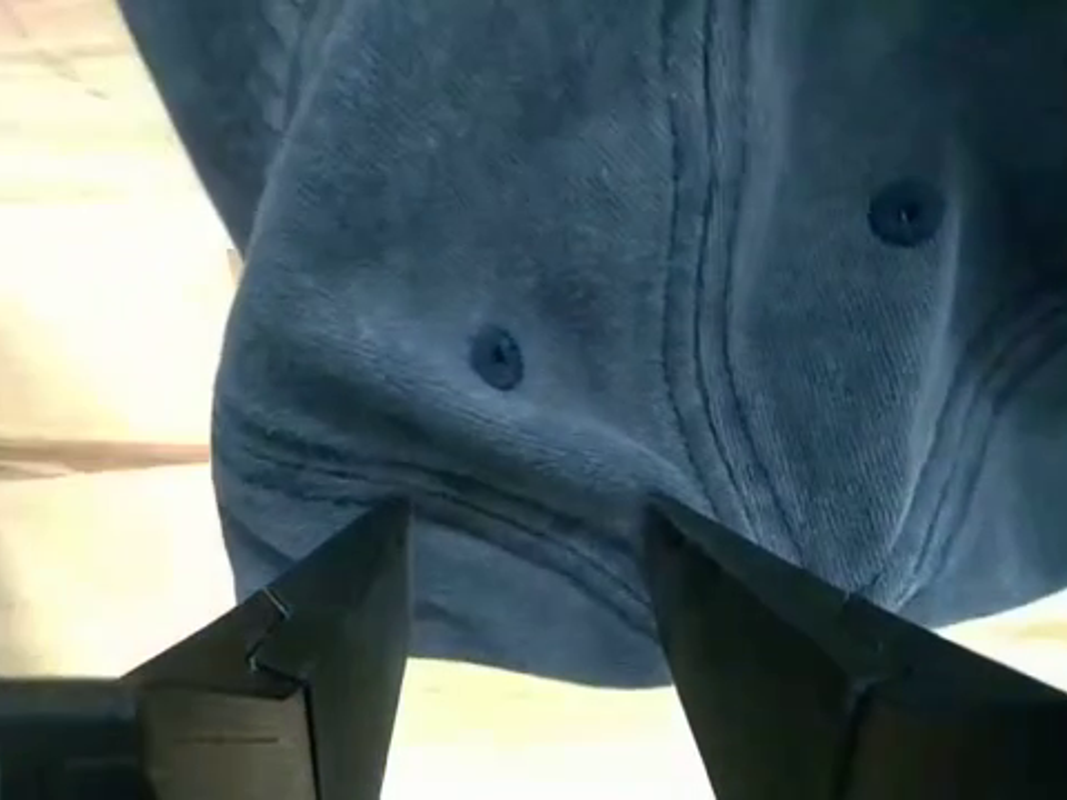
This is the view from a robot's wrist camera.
Jaw opening for the top button at (905, 212) (inches)?

0.4 in

